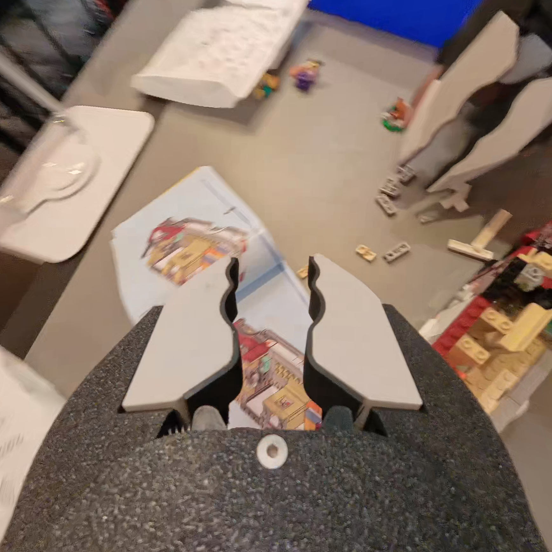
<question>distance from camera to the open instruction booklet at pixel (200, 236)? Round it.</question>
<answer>around 22 centimeters</answer>
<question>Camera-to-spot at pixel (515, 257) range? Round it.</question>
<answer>around 15 centimeters</answer>
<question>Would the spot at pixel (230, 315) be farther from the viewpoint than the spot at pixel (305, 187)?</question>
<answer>no</answer>
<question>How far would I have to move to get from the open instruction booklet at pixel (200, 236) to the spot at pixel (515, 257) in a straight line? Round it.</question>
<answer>around 22 centimeters</answer>
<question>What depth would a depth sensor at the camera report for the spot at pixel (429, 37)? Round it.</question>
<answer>around 30 centimeters</answer>
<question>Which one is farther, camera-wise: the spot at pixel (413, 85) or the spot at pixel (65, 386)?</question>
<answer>the spot at pixel (413, 85)</answer>
